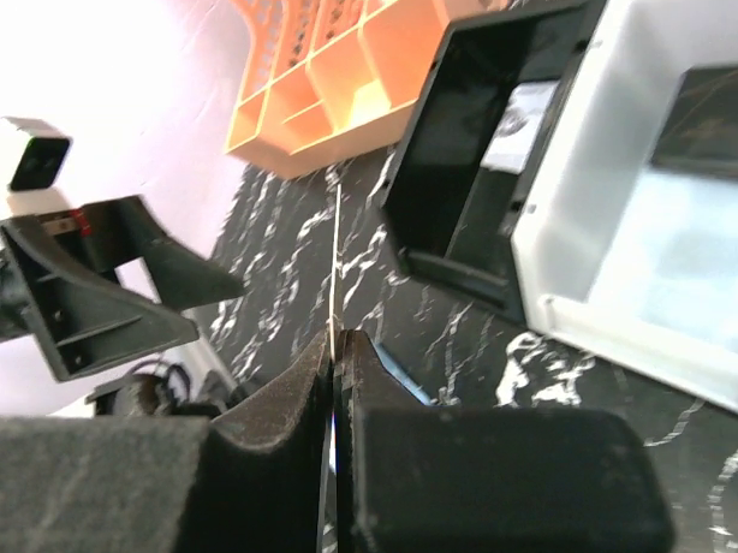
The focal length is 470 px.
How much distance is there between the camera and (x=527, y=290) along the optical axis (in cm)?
25.6

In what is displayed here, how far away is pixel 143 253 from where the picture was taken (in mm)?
376

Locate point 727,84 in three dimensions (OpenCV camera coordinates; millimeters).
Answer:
(188, -101, 249)

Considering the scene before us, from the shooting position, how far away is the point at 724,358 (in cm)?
19.3

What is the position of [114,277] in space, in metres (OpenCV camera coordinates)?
(-0.189, 0.000, 0.347)

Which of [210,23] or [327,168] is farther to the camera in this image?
[210,23]

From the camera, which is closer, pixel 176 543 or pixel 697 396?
pixel 176 543

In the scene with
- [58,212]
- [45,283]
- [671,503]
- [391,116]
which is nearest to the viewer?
[671,503]

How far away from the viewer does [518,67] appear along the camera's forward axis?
0.34 metres

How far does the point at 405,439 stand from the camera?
33 millimetres

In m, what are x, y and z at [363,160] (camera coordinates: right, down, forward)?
(-0.006, -0.124, 0.507)

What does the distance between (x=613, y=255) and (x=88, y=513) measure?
296 millimetres

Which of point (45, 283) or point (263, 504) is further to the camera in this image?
point (45, 283)

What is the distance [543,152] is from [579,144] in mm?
17

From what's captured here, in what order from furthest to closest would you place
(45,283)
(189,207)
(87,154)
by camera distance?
1. (189,207)
2. (87,154)
3. (45,283)

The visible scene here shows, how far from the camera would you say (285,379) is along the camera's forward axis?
98 mm

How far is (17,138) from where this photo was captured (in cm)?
28.5

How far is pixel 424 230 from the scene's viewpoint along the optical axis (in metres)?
0.36

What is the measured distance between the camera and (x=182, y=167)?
2.343 ft

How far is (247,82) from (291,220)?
7.24 inches

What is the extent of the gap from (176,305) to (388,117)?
0.25 metres

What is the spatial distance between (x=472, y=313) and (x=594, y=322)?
116mm

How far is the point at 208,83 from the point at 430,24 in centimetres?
42.9
